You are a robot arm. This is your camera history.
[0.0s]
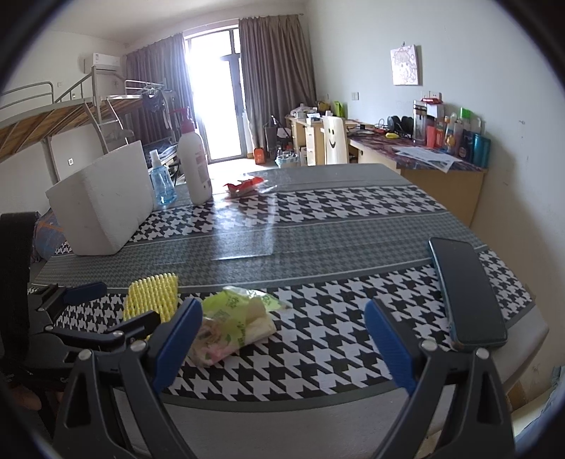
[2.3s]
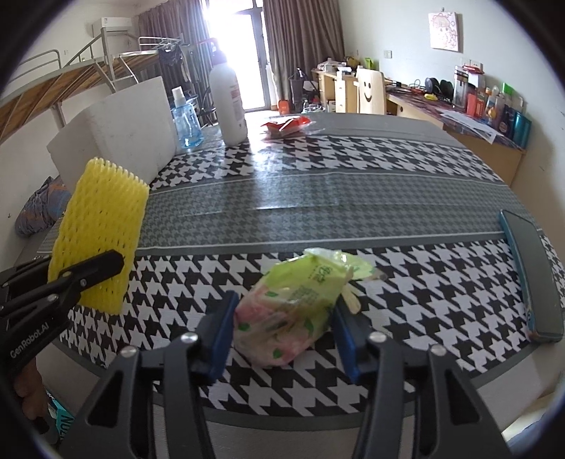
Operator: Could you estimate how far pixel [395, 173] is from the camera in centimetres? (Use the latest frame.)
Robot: 23.0
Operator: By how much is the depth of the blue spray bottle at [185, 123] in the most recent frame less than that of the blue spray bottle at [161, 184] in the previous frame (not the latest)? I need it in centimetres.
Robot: 7.8
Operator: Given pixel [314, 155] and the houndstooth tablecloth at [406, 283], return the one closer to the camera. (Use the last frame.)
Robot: houndstooth tablecloth at [406, 283]
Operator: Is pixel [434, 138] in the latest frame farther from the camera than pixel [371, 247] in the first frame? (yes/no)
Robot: yes
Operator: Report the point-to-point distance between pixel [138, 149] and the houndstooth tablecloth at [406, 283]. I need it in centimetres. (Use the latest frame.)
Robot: 36.1
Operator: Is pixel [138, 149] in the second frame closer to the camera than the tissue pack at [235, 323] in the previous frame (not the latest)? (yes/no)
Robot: no
